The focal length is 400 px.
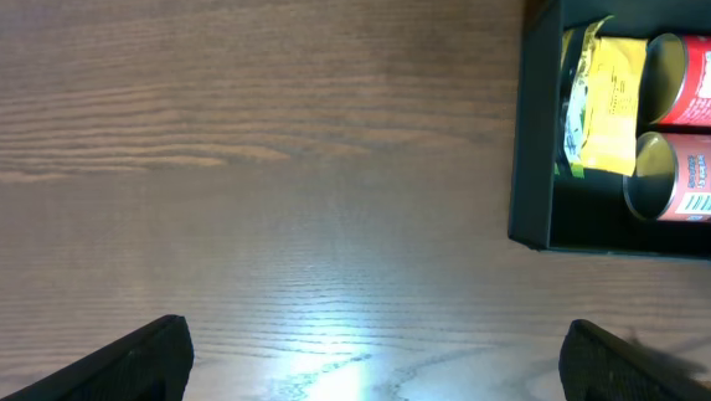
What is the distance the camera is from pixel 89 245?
39.3 cm

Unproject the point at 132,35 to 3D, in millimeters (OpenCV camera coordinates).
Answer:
(-211, -156, 386)

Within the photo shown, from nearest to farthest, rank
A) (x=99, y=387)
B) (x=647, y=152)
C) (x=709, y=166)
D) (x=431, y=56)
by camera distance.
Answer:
1. (x=99, y=387)
2. (x=709, y=166)
3. (x=647, y=152)
4. (x=431, y=56)

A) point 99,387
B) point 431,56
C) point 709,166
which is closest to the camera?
point 99,387

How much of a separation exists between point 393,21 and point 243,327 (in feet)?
1.016

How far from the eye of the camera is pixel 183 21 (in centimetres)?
38.0

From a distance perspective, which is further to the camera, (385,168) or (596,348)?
(385,168)

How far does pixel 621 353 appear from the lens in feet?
0.237

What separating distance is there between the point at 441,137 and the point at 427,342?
0.599 feet

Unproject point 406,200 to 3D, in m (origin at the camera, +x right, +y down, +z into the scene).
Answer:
(0.046, 0.000, 0.359)

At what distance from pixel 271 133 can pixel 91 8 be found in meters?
0.215

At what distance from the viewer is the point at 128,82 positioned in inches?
15.22

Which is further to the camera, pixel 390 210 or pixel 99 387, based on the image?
pixel 390 210

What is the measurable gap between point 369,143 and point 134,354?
30.1 centimetres

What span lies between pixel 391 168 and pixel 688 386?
0.305m

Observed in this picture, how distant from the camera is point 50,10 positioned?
39.5 centimetres

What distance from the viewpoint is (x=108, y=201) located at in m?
0.390

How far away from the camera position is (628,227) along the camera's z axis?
33.5cm

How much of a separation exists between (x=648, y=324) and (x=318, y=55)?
375mm

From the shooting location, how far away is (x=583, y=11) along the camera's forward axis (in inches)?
11.35

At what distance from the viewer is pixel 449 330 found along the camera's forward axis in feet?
1.166

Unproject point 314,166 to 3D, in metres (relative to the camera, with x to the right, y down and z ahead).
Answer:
(-0.036, -0.030, 0.368)

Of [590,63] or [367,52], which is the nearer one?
[590,63]
